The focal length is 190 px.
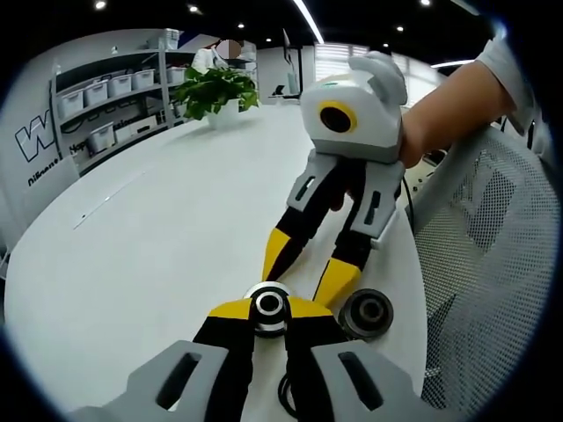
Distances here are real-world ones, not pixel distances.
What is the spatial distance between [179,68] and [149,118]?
32.04 inches

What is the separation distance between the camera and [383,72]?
0.082 m

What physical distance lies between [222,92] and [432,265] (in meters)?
0.796

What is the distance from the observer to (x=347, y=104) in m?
0.097

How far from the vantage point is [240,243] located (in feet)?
0.648

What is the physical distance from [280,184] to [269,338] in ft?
0.749

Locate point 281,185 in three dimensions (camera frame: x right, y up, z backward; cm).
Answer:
(0.7, 4.5, -29.3)

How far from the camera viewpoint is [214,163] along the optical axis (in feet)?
1.271

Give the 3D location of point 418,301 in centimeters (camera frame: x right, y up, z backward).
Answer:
(13.4, -8.3, -12.5)

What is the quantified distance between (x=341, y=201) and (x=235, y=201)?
14.8 cm

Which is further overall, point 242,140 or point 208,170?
point 242,140

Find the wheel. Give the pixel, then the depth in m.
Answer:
[268,304], 0.125 m

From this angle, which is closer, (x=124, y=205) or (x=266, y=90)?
(x=124, y=205)

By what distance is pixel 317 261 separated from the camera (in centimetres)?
17.4

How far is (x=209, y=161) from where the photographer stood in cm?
40.3

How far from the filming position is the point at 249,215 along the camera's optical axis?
0.235 meters

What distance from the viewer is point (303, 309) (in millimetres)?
92

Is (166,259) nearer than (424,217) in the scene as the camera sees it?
Yes
